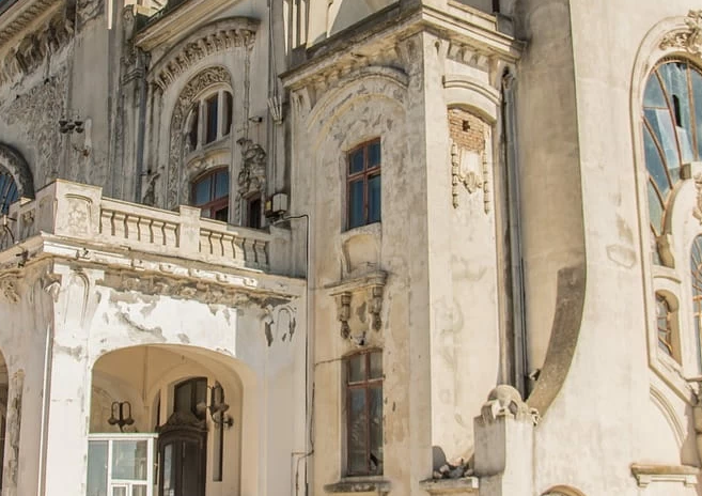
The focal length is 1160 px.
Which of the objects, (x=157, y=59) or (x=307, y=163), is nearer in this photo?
(x=307, y=163)

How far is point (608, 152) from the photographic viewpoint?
22089 millimetres

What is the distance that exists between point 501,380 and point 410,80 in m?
5.63

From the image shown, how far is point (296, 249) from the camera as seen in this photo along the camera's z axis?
2313 cm

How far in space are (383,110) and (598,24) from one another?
4611mm

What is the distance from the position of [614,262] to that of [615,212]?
100 cm

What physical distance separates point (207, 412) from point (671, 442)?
29.2ft

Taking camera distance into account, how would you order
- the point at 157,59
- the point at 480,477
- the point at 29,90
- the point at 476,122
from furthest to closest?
the point at 29,90 > the point at 157,59 > the point at 476,122 > the point at 480,477

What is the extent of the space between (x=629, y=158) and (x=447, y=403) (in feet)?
21.2

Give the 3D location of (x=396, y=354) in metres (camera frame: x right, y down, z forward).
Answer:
(0.81, 1.88, 20.73)

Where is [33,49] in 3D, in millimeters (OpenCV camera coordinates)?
(-9756, -6093, 35120)

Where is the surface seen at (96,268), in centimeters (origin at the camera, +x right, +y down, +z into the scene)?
(-442, 36, 2003)

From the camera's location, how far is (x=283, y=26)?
2443 centimetres

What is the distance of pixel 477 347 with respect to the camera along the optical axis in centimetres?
2063

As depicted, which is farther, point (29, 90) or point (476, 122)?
point (29, 90)

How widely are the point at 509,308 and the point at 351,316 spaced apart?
9.55 feet

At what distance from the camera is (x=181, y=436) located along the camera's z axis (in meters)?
24.8

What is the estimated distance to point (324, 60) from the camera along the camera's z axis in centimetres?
2277

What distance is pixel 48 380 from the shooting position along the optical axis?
19.3 m

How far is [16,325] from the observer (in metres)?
20.7

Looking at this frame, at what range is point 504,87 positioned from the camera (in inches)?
884

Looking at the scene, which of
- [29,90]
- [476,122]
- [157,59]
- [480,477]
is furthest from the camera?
[29,90]

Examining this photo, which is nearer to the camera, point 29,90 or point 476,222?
point 476,222
